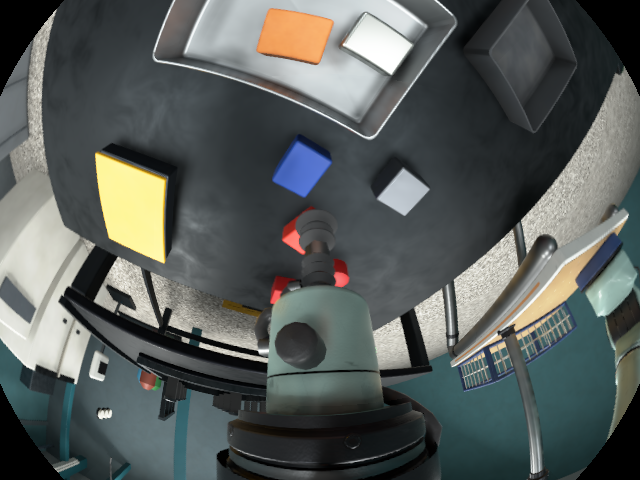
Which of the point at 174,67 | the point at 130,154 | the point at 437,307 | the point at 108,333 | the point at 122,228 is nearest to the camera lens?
the point at 174,67

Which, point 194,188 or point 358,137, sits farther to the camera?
point 194,188

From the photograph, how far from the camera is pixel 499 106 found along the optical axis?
0.499 feet

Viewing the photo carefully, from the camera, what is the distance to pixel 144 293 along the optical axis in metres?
1.979

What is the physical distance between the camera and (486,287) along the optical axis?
220.4 centimetres

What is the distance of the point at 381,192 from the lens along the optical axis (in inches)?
8.32

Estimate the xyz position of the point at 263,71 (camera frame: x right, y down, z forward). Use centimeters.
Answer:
(-5.1, -15.1, 14.3)

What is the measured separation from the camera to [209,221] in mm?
262

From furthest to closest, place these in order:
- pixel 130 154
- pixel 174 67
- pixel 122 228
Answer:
1. pixel 122 228
2. pixel 130 154
3. pixel 174 67

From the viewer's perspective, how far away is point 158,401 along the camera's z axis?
10.616 feet

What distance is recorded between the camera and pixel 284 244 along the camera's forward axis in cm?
29.9

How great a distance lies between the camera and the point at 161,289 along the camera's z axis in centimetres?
189.0

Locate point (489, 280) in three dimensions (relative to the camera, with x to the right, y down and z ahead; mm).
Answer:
(2187, 523, 2080)

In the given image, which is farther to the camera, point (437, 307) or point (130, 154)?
point (437, 307)

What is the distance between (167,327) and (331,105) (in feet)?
9.922

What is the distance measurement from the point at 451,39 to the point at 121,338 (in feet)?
4.121

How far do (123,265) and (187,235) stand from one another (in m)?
2.375

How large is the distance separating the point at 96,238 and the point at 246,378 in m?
0.834

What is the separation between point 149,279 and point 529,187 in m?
2.127

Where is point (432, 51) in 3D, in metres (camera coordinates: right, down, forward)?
(0.085, -0.142, 0.097)

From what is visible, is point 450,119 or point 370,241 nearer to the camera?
point 450,119

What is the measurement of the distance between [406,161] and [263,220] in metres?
0.190

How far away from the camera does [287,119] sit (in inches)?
7.12
